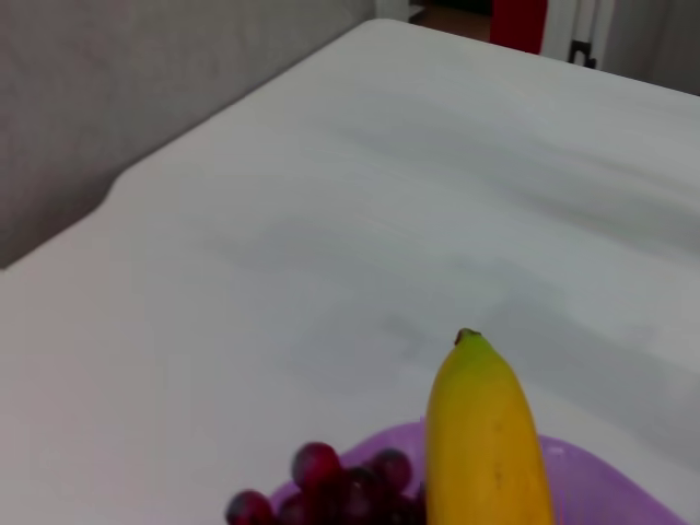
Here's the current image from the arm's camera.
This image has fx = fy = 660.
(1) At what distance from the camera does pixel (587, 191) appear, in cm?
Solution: 49.3
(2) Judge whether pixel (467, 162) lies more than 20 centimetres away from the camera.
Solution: yes
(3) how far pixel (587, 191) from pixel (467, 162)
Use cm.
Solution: 9.5
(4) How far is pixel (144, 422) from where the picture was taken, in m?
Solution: 0.380
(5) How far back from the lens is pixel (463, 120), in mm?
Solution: 582
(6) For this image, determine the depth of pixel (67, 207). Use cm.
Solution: 52.8
